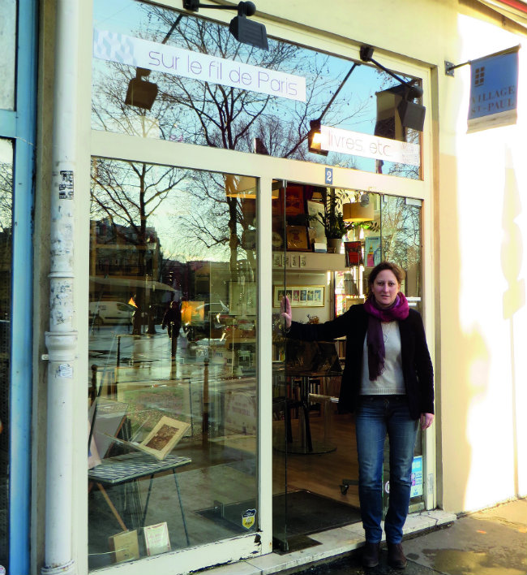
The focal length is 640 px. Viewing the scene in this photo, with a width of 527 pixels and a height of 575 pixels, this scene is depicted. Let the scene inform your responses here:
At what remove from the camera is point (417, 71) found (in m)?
4.97

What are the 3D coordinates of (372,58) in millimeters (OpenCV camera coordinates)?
(804, -1682, 4691)

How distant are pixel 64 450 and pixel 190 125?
6.58ft

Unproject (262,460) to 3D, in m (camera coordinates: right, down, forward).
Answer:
(-0.01, 1.08, 3.98)

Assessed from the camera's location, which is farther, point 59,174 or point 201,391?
point 201,391

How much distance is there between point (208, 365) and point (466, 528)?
2.32m

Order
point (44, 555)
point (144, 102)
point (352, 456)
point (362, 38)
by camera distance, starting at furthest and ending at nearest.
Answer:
point (352, 456) > point (362, 38) > point (144, 102) > point (44, 555)

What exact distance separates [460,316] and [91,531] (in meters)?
3.16

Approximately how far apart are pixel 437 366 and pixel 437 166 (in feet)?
5.09

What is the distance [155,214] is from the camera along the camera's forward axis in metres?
3.80

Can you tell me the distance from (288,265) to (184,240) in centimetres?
349

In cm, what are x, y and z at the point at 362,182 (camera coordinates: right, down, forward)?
(73, -77, 465)

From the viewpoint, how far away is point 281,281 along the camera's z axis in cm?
422

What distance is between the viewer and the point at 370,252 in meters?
5.06

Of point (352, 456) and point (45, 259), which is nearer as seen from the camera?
point (45, 259)

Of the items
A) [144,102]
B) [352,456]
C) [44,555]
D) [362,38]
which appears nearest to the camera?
[44,555]

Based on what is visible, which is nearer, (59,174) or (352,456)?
(59,174)

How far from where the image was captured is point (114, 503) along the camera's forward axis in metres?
3.56

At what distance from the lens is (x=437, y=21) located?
197 inches

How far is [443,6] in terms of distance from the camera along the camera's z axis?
5.02 metres

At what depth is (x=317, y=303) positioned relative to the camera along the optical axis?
9.20 metres

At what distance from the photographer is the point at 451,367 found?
496cm

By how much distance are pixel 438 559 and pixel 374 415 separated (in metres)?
1.04
